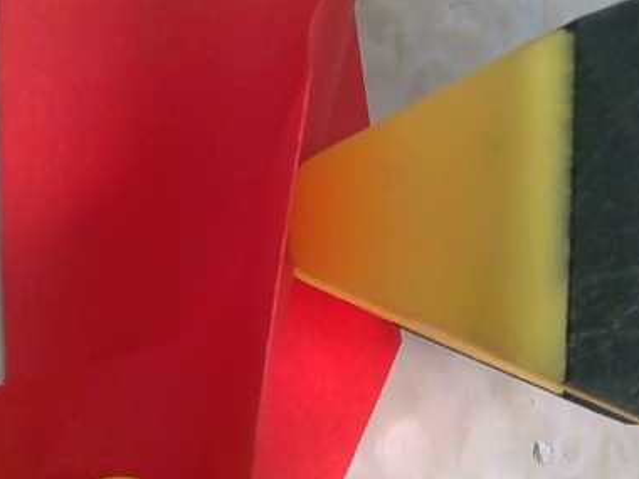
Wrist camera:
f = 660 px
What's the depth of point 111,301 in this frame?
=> Approx. 4.3in.
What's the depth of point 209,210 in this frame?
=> Approx. 5.0in.
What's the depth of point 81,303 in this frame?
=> Approx. 4.2in.
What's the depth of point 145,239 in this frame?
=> Approx. 4.6in.
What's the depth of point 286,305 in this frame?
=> Approx. 5.3in.
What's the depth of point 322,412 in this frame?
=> Approx. 5.4in.
